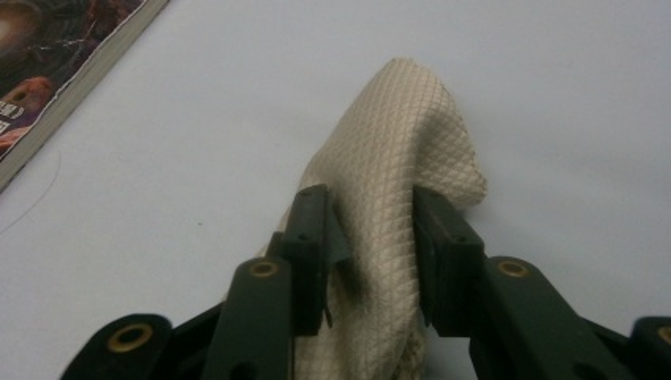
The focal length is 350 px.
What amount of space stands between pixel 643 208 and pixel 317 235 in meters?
0.119

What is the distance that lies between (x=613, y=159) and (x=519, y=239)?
5.1 cm

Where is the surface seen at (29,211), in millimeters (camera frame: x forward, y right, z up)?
(131, -117, -8)

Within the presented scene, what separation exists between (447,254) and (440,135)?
39 mm

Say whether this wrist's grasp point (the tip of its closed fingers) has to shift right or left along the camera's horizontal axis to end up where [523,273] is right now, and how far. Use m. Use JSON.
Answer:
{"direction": "right", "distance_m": 0.026}

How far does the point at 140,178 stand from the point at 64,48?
0.085 metres

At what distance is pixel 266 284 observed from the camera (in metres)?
0.060

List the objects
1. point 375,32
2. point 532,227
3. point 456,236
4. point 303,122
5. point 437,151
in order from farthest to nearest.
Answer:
point 375,32 → point 303,122 → point 532,227 → point 437,151 → point 456,236

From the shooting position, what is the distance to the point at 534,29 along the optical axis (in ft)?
0.517

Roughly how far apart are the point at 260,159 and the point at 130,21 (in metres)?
0.106

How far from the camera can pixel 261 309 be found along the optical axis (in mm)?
54

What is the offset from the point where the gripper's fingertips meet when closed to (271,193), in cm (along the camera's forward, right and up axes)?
(1.6, -3.2, 0.5)

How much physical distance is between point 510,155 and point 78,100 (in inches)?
7.29

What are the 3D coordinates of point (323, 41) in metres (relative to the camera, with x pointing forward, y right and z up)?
(0.163, -0.005, 0.070)

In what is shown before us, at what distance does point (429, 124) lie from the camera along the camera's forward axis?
9.0cm

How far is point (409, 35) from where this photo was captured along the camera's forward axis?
0.161 metres

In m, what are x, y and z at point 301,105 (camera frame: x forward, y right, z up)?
(0.146, -0.014, 0.036)

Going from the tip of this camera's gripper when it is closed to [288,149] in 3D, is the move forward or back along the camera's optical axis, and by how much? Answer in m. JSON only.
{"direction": "forward", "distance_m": 0.024}

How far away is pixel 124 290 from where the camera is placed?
0.378ft

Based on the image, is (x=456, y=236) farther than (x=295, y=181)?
No

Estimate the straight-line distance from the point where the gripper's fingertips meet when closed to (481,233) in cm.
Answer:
4.2

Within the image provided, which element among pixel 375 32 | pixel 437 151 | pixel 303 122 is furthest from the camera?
pixel 375 32

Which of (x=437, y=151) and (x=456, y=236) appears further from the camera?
(x=437, y=151)

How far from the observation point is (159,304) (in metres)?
0.113

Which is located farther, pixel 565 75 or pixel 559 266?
pixel 565 75

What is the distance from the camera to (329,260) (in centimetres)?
7.3

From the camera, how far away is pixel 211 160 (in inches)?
5.38
